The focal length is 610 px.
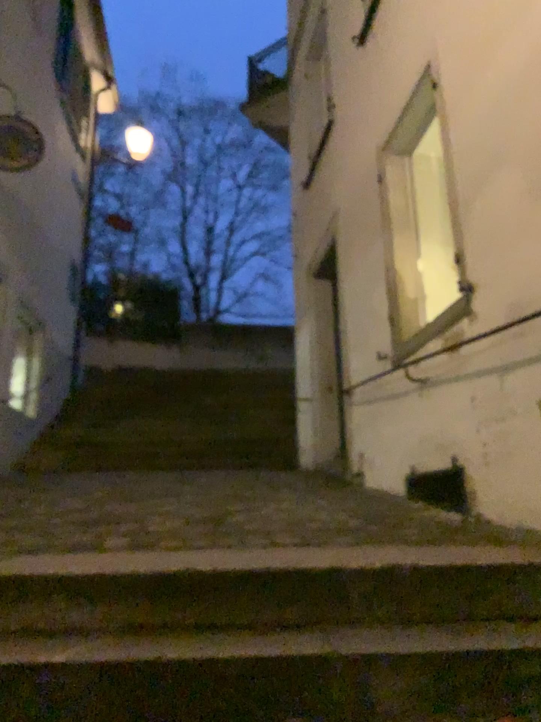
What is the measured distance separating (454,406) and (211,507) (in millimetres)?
1353

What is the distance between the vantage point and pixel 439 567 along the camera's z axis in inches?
71.8

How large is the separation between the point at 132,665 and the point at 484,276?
2228 mm

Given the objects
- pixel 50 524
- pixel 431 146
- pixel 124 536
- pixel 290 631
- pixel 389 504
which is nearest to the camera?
pixel 290 631

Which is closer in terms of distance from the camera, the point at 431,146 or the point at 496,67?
the point at 496,67

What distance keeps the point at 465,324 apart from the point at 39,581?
7.35 feet

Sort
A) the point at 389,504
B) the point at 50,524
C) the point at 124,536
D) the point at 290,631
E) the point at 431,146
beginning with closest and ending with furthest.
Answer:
the point at 290,631, the point at 124,536, the point at 50,524, the point at 389,504, the point at 431,146

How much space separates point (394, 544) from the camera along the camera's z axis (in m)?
2.11

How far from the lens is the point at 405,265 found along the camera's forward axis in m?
4.32

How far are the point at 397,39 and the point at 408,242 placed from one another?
1359 mm

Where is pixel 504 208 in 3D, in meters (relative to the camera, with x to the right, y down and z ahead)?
(1.05, -0.64, 2.72)

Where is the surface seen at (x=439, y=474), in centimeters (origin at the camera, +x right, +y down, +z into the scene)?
(90, 64, 322)

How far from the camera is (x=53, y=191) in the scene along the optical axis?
3477 millimetres

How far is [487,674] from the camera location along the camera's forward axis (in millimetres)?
1483

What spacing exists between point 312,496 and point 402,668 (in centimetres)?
226

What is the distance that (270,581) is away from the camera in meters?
1.75

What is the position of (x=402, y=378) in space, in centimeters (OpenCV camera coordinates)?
(84, 15, 384)

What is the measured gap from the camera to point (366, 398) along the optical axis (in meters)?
4.61

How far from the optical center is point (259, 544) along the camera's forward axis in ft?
6.88

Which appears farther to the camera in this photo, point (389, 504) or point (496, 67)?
point (389, 504)

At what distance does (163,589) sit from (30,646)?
36cm

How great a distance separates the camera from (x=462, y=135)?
3123 millimetres
